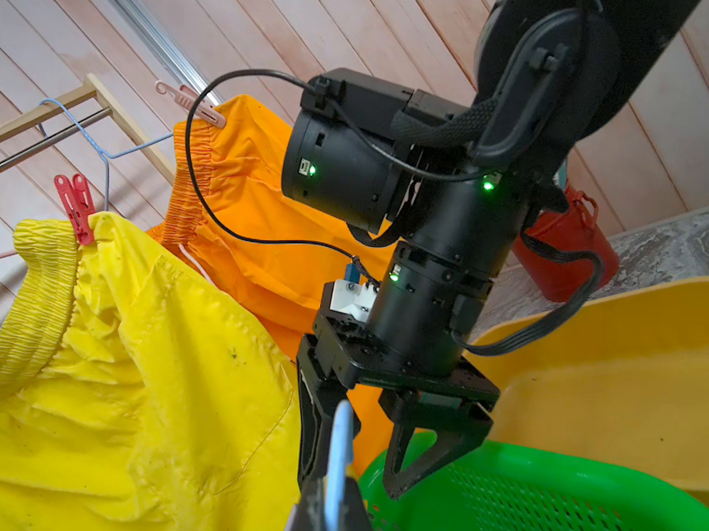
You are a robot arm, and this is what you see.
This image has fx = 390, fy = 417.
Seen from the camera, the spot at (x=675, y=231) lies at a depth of 461 millimetres.
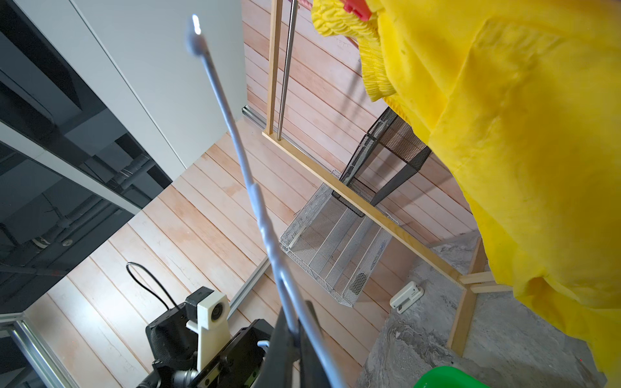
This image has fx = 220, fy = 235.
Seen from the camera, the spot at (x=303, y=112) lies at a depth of 813 millimetres.
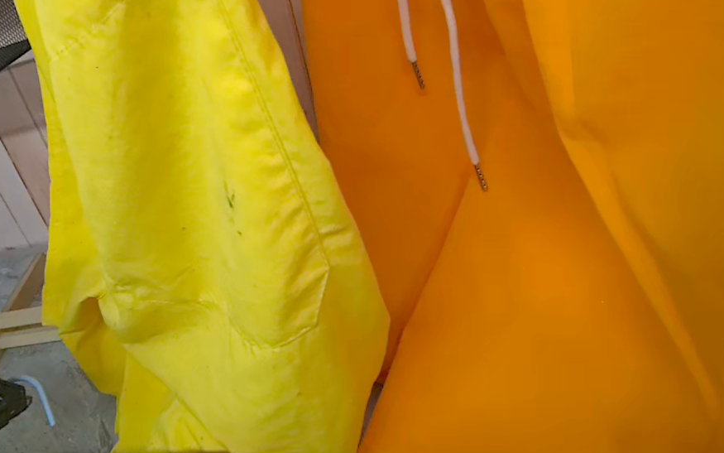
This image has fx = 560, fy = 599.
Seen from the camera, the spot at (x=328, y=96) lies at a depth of 451 millimetres.
